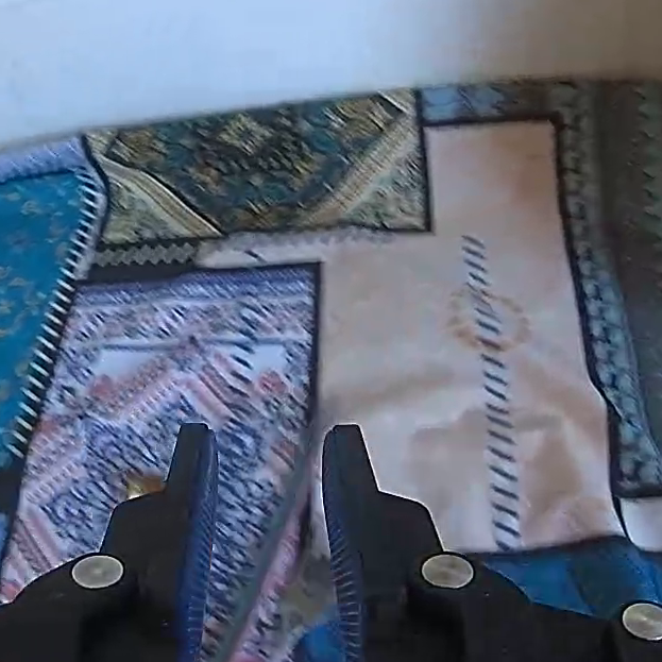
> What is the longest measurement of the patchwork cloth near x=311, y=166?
0.24 m
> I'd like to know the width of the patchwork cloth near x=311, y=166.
0.08 m
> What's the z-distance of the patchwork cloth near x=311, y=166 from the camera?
0.46 m
